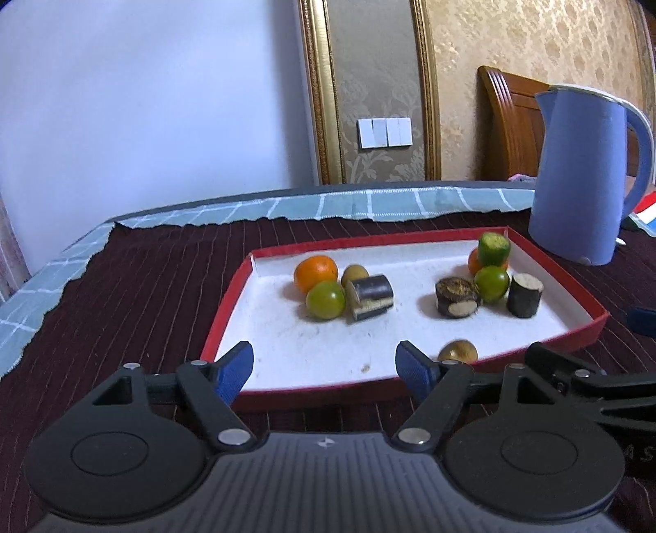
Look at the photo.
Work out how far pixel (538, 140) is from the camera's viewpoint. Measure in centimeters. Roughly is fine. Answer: 89 cm
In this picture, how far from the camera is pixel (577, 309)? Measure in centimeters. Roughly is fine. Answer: 21 cm
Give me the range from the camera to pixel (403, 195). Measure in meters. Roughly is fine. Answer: 0.55 m
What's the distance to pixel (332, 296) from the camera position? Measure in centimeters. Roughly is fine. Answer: 26 cm
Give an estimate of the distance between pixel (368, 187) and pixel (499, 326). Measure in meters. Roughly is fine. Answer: 0.45 m
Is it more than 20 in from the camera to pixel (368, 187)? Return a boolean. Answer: True
